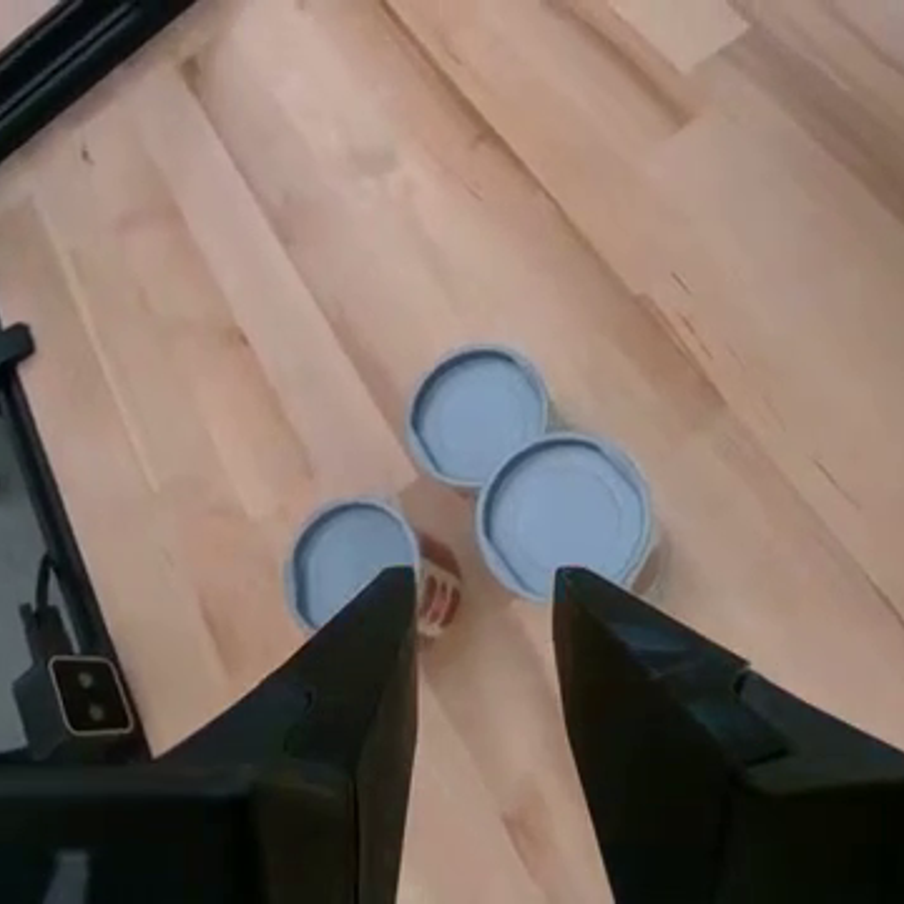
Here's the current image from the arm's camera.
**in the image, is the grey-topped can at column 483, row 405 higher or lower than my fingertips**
higher

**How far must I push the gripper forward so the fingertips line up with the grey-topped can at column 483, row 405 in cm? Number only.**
24.4

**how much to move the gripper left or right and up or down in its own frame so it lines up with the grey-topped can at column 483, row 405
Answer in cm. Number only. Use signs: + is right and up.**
[1.6, -4.7]

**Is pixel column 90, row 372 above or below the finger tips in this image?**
above

